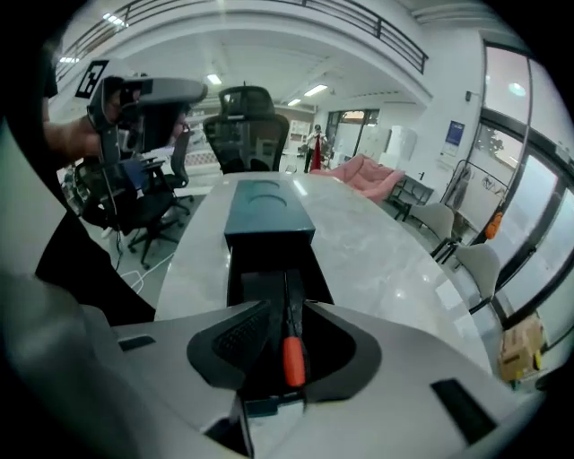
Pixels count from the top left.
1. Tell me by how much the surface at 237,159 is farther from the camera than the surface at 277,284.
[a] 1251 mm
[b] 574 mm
b
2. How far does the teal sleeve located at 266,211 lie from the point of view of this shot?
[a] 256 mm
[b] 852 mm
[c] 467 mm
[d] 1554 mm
a
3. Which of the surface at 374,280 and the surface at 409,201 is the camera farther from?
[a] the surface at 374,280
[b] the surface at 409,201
b
